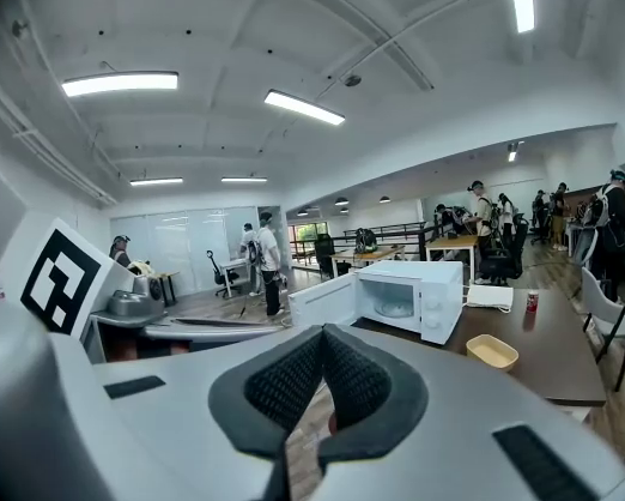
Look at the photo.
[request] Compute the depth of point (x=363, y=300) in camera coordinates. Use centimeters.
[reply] Approximately 88.9 cm.
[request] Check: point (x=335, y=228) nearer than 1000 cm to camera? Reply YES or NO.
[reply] YES.
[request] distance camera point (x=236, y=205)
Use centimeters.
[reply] Approximately 529.0 cm.
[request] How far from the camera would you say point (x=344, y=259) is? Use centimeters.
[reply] Approximately 313.8 cm.
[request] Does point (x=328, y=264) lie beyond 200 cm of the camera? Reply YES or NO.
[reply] YES.
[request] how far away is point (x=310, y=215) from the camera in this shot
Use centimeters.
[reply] Approximately 587.8 cm.
